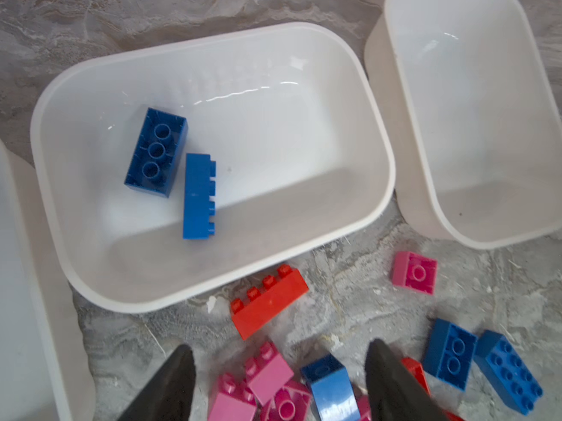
which way does the pink brick seen at (x=414, y=268) move in the image to get to the small blue studded plastic brick seen at (x=497, y=359), up or down?
Answer: down
Can you tell me whether moving the gripper 20 cm forward would leave its fingertips short of the small blue studded plastic brick seen at (x=497, y=359)?
Answer: no
Tell me if the pink brick seen at (x=414, y=268) is on the right or left side of the gripper as shown in the photo.
Answer: right
Determine whether the small blue studded plastic brick seen at (x=497, y=359) must move left or right to become horizontally centred in the image.
Answer: left
Say the robot moves its gripper 30 cm forward in the direction it's pointing. Would the fingertips end up short of where they'd be level with the pink brick seen at (x=414, y=268)?
Answer: no
